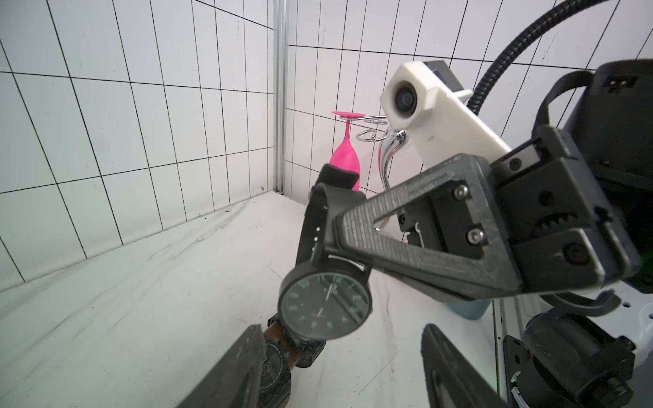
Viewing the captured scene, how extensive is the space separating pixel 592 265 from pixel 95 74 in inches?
24.91

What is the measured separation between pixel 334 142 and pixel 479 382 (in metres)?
0.725

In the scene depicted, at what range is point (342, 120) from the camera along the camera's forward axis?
0.720m

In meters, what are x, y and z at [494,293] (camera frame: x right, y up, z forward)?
(0.068, -0.036, 0.099)

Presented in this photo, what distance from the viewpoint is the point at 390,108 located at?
0.152m

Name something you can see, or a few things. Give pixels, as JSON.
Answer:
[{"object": "black strap", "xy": [311, 218]}]

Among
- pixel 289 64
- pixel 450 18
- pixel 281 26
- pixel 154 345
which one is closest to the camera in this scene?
pixel 154 345

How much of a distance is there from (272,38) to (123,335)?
2.258ft

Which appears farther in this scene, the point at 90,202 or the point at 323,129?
the point at 323,129

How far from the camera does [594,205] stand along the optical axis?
92 millimetres

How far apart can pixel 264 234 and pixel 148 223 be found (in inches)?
10.28

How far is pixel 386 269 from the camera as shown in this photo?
0.112 m

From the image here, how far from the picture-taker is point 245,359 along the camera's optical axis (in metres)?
0.077

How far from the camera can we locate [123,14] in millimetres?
383

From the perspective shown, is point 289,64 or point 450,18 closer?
point 450,18

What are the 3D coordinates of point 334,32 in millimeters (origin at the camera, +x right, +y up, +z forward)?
(-10, 468, 663)

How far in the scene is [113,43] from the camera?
38.9 centimetres

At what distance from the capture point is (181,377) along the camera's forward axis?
317 mm
